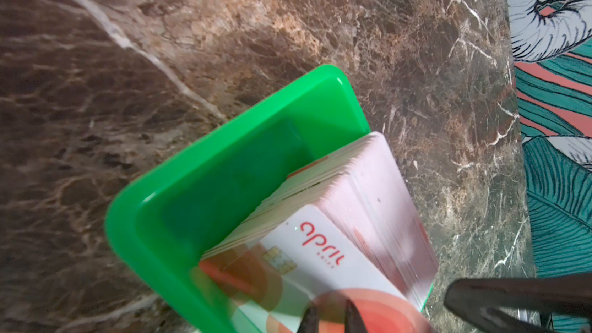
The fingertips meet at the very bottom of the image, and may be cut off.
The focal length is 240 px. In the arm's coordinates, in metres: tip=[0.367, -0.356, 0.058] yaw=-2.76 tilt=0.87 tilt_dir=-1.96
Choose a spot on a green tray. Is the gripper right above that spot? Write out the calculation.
Green tray: at (192, 195)
Going straight down, the gripper lands at: (329, 319)
Offset right in the image ≈ -0.045 m
Offset up in the image ≈ 0.046 m
Image right, in the arm's axes = (cos(yaw), sin(yaw)) = (cos(-2.76), sin(-2.76)) = (-0.928, -0.372)
Image up, in the arm's axes = (-sin(yaw), cos(yaw)) = (0.372, -0.928)
Move = offset right × image right + offset up × image up = -0.045 × (-0.928, -0.372) + 0.046 × (0.372, -0.928) = (0.059, -0.026) m
Target = tip + move = (0.367, -0.356) + (0.059, -0.026) = (0.426, -0.382) m
Length of the move = √(0.059² + (-0.026)²) = 0.064 m
Lined up (within 0.02 m)? 0.064 ≥ 0.02, so no
